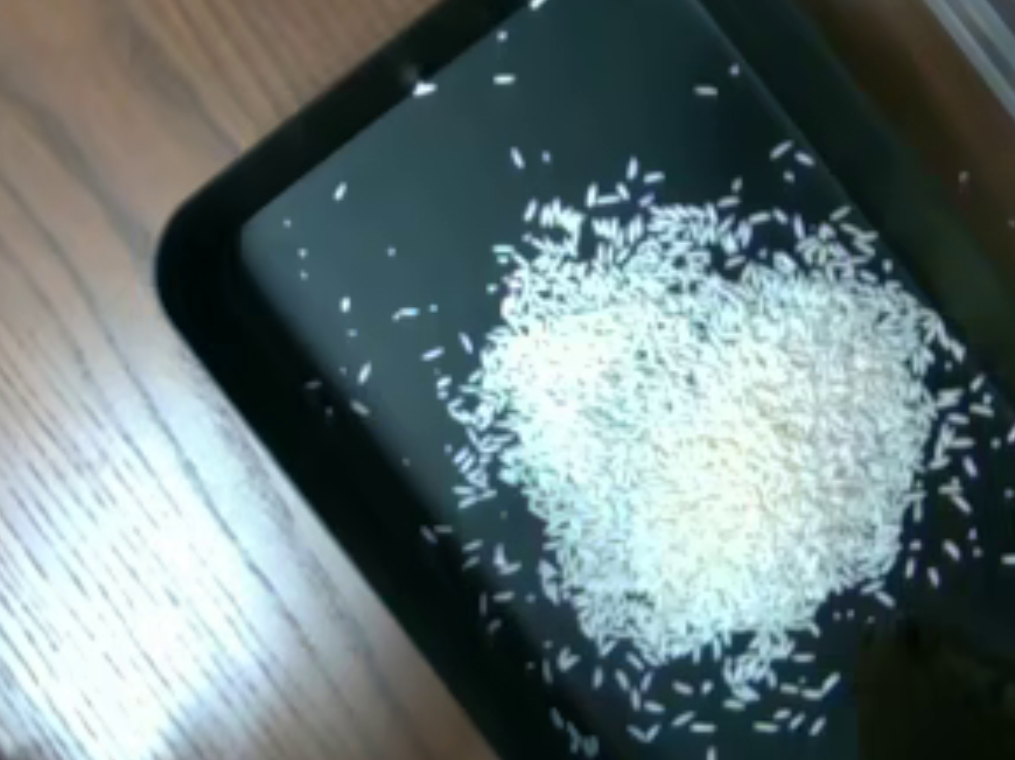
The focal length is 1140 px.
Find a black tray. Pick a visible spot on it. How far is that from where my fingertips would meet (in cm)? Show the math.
Where the fingertips would meet: at (350, 677), depth ≈ 9.5 cm
Black tray: at (621, 50), depth ≈ 34.2 cm
Ahead = object depth − fingertip depth = 34.2 − 9.5 = 24.7 cm
Right of the fingertips ≈ 7.9 cm
Down from the fingertips ≈ -10.1 cm
Straight-line distance = √(ahead² + right² + down²) = √(24.7² + 7.9² + (-10.1)²) = 27.8 cm
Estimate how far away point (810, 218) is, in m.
0.339
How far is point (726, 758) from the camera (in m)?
0.349
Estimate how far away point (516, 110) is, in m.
0.347
